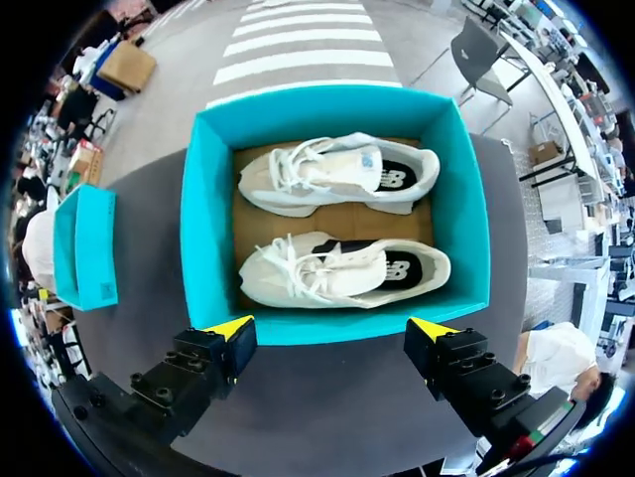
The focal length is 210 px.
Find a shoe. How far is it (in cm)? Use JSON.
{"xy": [308, 270], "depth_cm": 25.4}
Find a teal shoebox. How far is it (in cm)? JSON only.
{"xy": [316, 111], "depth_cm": 25.8}
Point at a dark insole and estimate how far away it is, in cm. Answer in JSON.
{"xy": [398, 176], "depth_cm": 29.6}
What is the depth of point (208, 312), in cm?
22.8
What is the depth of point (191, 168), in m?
0.206
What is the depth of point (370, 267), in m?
0.230
